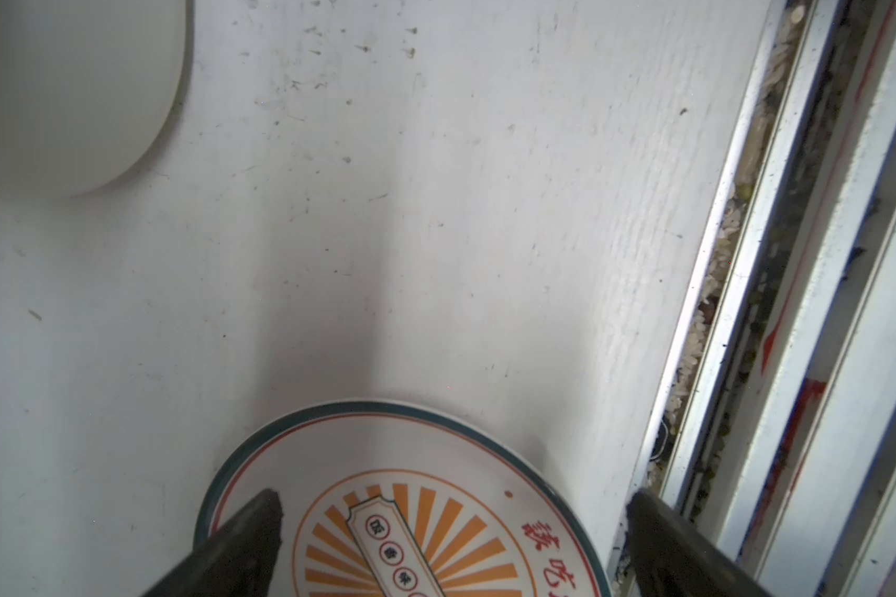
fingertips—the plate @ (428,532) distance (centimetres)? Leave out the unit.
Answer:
7.0
